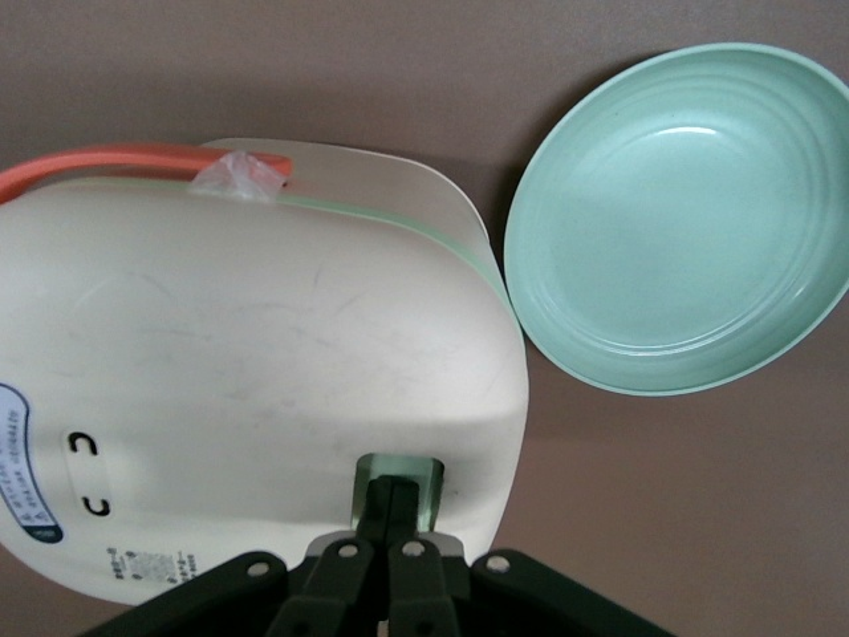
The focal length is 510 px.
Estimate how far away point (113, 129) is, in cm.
28.8
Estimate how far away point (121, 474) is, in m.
0.152
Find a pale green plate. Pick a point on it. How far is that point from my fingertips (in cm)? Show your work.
Where the fingertips would meet: pixel (398, 495), depth ≈ 15.5 cm
Pale green plate: pixel (677, 251), depth ≈ 30.1 cm
Forward = object depth − fingertip depth = 30.1 − 15.5 = 14.6 cm
Right of the fingertips ≈ 15.6 cm
Down from the fingertips ≈ -9.4 cm
Distance = √(forward² + right² + down²) = √(14.6² + 15.6² + (-9.4)²) = 23.3 cm
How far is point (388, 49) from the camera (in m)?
0.265
